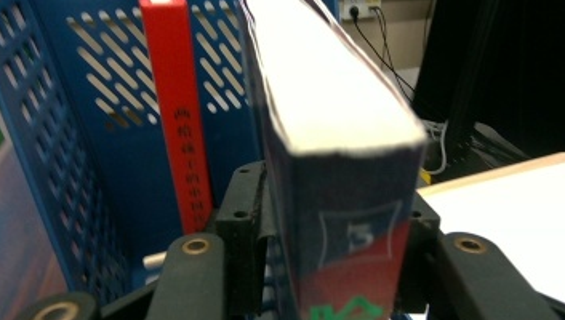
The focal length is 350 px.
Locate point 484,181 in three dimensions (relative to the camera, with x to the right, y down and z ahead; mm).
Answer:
(258, 28, 439)

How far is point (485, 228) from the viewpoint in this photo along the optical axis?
0.36 m

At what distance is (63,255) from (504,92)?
1.52 metres

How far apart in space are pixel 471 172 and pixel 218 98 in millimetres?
1413

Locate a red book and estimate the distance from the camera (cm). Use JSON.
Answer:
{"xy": [178, 100], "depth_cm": 10.0}

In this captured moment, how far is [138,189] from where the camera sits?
0.31 m

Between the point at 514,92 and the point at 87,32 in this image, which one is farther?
the point at 514,92

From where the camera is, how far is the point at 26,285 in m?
0.14

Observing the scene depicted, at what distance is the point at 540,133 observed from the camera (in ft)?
4.08

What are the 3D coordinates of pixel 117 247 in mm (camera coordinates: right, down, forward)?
(-139, 74, 291)

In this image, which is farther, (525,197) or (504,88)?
(504,88)

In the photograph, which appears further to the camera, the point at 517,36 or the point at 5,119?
the point at 517,36

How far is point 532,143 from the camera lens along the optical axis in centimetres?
128.6

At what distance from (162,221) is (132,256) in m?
0.04

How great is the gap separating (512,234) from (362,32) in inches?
51.37

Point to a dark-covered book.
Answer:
(332, 124)

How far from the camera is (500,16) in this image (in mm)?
1186

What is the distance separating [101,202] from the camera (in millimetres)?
274

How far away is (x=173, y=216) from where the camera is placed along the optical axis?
1.094 feet
